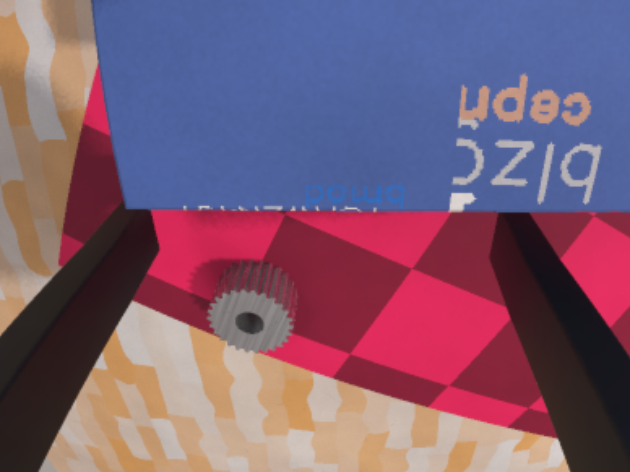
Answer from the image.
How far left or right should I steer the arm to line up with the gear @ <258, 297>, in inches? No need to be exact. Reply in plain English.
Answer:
Lining my fingers up with the gear @ <258, 297> takes a sideways move of 1 inch to the left.
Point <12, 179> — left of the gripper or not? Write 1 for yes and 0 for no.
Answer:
1
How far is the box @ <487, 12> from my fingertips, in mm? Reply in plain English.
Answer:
The separation between the fingertips and the box @ <487, 12> measures 99 millimetres.
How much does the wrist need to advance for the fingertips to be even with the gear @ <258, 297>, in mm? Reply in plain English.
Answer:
Projected onto the approach axis, the distance from the fingertips to the gear @ <258, 297> comes to 10 millimetres.
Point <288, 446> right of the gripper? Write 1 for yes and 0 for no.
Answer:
0
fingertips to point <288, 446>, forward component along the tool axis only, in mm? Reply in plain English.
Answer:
Projected onto the approach axis, the distance from the fingertips to point <288, 446> comes to 25 millimetres.
